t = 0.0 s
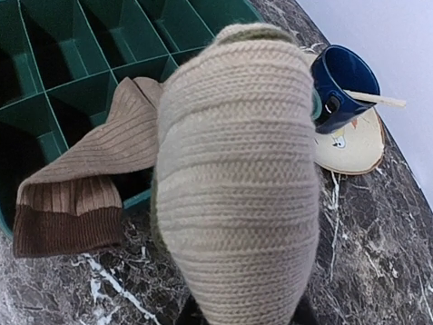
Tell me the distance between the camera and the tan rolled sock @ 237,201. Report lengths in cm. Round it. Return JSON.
{"estimate_cm": 6}
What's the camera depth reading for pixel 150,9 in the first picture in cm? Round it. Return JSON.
{"estimate_cm": 35}
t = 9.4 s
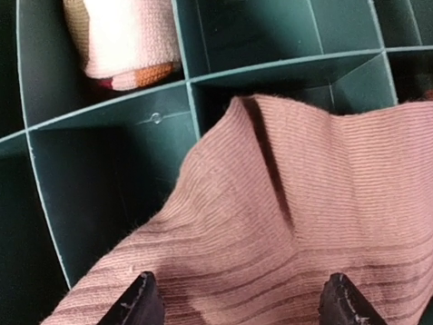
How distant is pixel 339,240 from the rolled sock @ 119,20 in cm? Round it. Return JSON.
{"estimate_cm": 11}
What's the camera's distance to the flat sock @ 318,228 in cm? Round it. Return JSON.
{"estimate_cm": 9}
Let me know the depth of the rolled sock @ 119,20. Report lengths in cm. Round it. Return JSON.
{"estimate_cm": 11}
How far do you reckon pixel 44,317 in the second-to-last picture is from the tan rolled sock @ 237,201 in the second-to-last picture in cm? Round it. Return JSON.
{"estimate_cm": 24}
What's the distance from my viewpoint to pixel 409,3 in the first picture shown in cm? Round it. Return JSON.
{"estimate_cm": 39}
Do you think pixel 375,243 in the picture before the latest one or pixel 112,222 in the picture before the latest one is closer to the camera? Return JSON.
{"estimate": "pixel 112,222 in the picture before the latest one"}
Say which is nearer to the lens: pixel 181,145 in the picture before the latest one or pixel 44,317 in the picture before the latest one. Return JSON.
{"estimate": "pixel 181,145 in the picture before the latest one"}
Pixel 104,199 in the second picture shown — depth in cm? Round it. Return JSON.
{"estimate_cm": 14}
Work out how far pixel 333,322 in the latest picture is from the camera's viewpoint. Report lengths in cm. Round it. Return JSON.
{"estimate_cm": 7}
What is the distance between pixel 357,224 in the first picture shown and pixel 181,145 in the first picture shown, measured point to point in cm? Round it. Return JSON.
{"estimate_cm": 37}
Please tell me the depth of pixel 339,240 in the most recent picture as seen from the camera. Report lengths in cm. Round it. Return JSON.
{"estimate_cm": 9}
